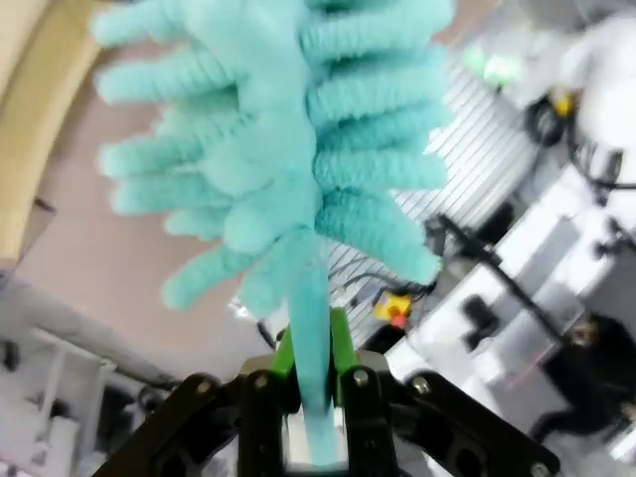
[request] Is the camera more than 130 cm away from the spot at [108, 252]?
A: Yes
B: No
[reply] B
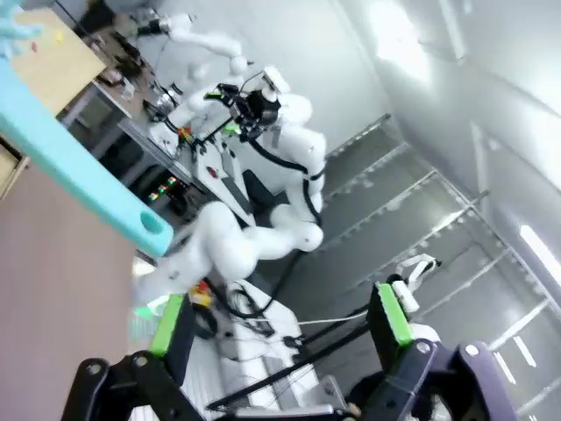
[request] Is the camera more than 100 cm away from the spot at [414, 105]?
A: Yes
B: No
[reply] A
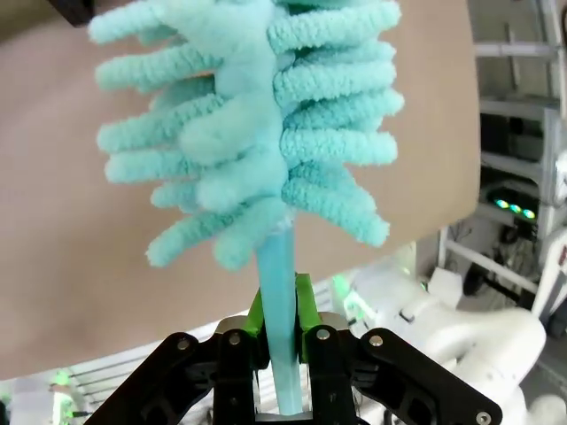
[request] Is the camera more than 48 cm away from the spot at [57, 200]?
A: No
B: Yes
[reply] A
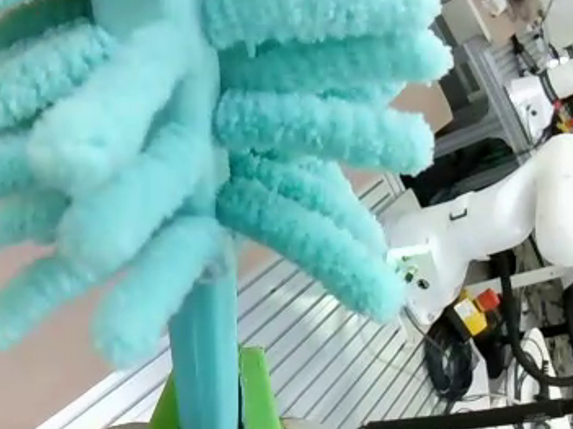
[request] Is the camera more than 3.6 cm away from the spot at [262, 136]?
A: No
B: Yes
[reply] B
